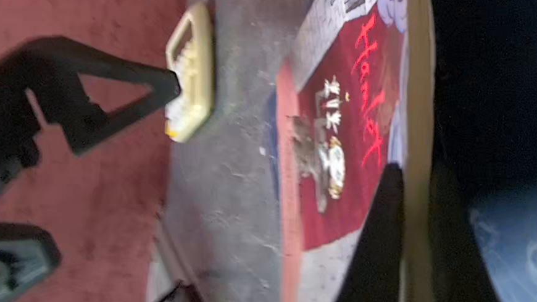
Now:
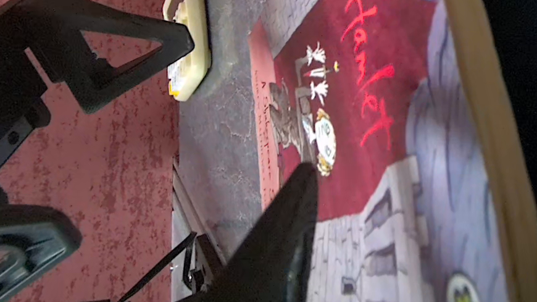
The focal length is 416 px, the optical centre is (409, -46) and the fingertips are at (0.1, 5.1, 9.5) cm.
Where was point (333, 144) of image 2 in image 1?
[342, 169]
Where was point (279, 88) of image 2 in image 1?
[301, 121]
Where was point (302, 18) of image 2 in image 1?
[322, 54]
